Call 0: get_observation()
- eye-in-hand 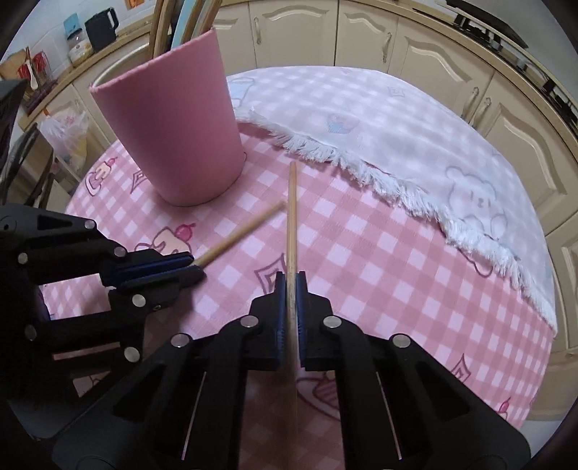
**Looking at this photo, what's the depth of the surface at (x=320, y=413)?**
Approximately 90 mm.

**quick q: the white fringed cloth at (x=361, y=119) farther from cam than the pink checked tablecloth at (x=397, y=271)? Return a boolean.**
True

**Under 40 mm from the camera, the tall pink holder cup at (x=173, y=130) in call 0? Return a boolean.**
False

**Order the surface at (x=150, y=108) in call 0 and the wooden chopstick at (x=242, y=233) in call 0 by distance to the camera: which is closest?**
The surface at (x=150, y=108) in call 0.

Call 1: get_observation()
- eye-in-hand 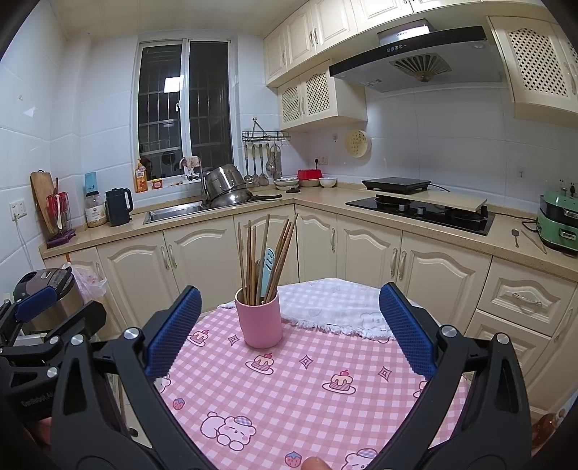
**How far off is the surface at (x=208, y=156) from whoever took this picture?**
Approximately 1756 mm.

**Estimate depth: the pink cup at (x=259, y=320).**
Approximately 364 mm.

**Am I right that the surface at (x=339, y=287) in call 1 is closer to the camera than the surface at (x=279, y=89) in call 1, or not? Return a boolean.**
True

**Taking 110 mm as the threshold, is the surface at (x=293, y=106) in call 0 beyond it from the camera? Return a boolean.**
True

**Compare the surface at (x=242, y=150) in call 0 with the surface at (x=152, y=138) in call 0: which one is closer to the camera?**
The surface at (x=152, y=138) in call 0.

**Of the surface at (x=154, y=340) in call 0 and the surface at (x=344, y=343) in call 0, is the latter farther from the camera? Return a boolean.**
False

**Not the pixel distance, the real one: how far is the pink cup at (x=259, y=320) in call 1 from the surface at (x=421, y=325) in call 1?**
Approximately 338 mm.

